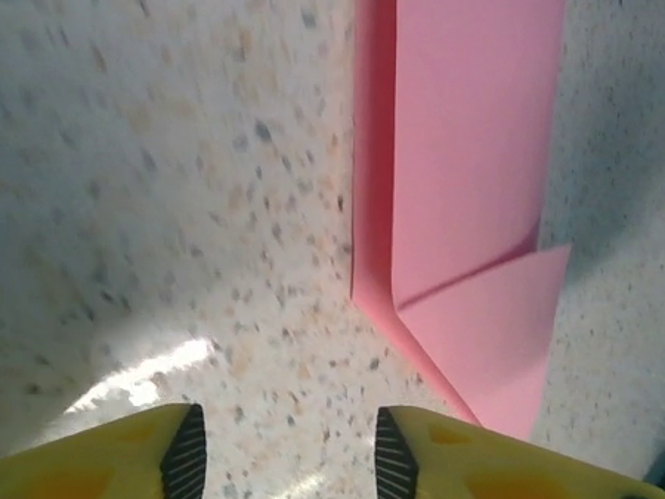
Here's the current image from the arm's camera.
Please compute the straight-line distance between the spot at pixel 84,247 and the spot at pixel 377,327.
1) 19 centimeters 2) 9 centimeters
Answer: 2
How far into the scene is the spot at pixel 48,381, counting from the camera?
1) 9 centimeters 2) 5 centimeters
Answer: 1
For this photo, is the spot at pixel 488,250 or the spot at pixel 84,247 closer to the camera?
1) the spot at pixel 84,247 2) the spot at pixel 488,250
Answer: 1
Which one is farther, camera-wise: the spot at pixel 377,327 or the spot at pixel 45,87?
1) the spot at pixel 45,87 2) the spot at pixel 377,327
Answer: 2
